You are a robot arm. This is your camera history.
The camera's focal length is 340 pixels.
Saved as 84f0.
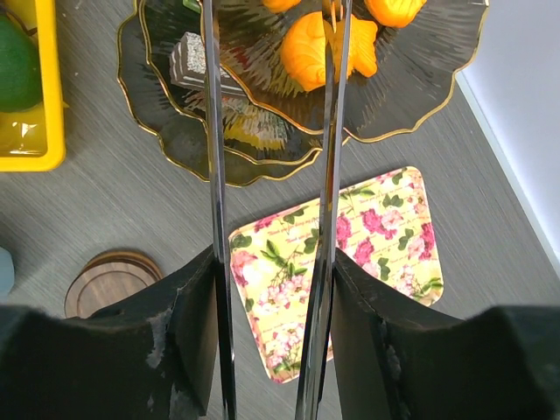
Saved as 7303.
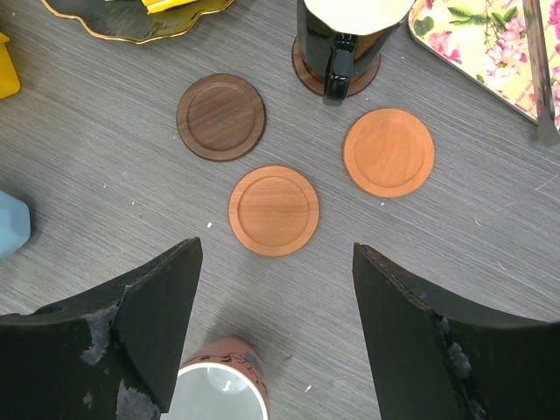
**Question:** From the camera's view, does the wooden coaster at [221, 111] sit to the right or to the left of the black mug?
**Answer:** left

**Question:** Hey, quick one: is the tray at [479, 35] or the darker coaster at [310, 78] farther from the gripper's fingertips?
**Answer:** tray

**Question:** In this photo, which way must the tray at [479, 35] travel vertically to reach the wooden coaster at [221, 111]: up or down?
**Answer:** down

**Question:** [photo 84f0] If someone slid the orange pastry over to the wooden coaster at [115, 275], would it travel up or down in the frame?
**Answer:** down

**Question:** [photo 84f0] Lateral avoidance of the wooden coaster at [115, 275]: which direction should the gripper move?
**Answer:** right

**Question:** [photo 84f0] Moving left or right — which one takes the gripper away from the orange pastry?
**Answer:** left

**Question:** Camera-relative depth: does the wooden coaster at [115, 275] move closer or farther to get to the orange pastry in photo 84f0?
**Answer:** closer

